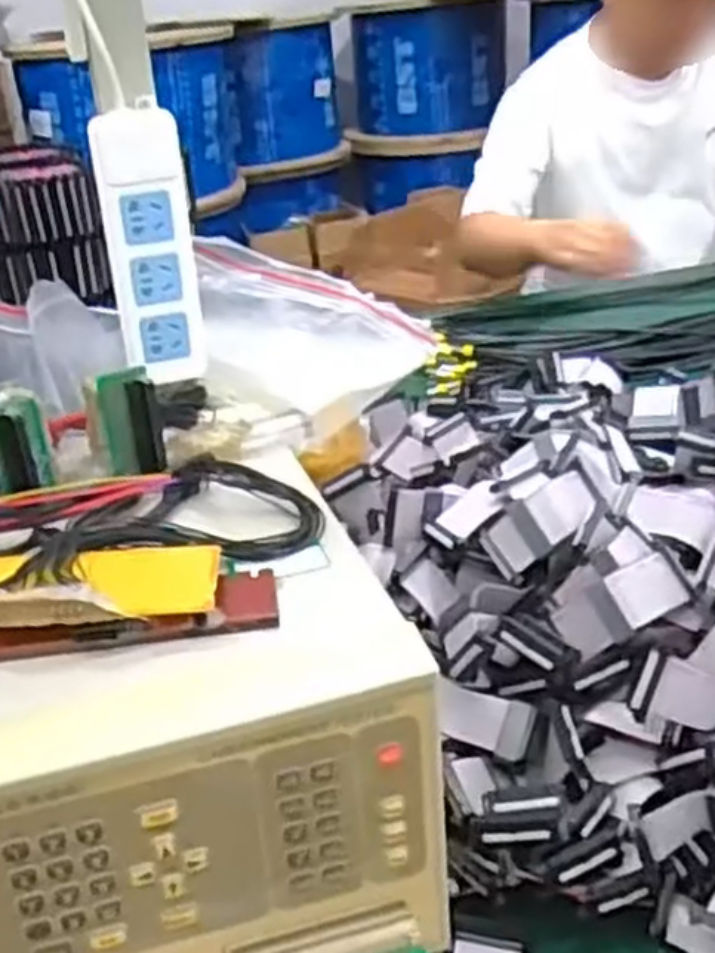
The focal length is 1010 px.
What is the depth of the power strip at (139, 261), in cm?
68.5
